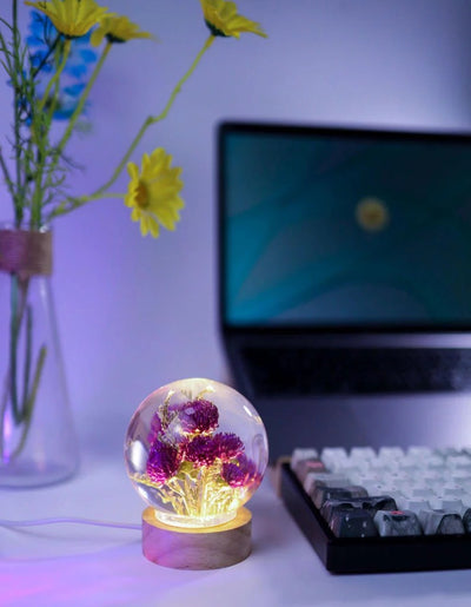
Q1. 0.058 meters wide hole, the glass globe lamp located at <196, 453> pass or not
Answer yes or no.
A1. No.

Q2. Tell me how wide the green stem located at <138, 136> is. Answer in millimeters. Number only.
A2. 4

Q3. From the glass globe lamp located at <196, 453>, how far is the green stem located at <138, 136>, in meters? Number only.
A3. 0.315

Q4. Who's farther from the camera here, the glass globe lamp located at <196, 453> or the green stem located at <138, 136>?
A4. green stem

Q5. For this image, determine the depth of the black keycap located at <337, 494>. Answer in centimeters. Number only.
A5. 58.2

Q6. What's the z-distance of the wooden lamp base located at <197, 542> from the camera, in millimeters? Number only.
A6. 554

